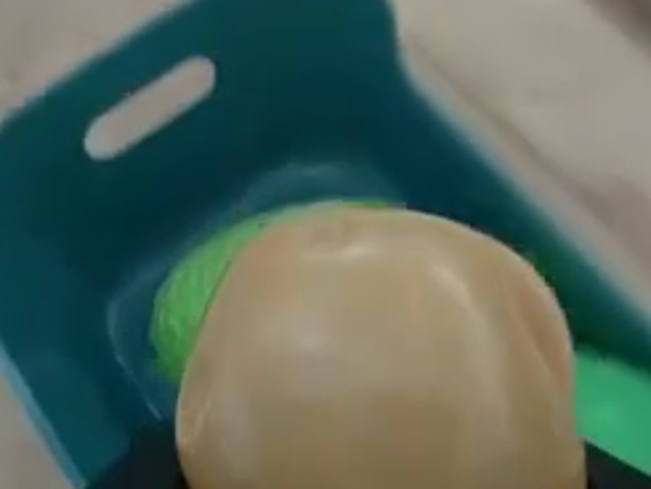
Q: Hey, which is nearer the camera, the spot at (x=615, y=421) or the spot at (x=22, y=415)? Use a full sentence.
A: The spot at (x=615, y=421) and the spot at (x=22, y=415) differ in depth, and the closer of them is the spot at (x=615, y=421).
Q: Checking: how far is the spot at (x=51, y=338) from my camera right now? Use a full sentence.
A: Measured from the camera, the spot at (x=51, y=338) is 17.9 centimetres away.
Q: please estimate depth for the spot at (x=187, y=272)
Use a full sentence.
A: The spot at (x=187, y=272) sits 17.5 centimetres from the camera.
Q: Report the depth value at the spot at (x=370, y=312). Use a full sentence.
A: The camera is separated from the spot at (x=370, y=312) by 7.7 centimetres.
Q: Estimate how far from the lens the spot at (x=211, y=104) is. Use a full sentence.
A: The spot at (x=211, y=104) appears at a camera distance of 20.1 centimetres.
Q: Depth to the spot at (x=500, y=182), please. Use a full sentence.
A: The distance between the lens and the spot at (x=500, y=182) is 17.8 centimetres.
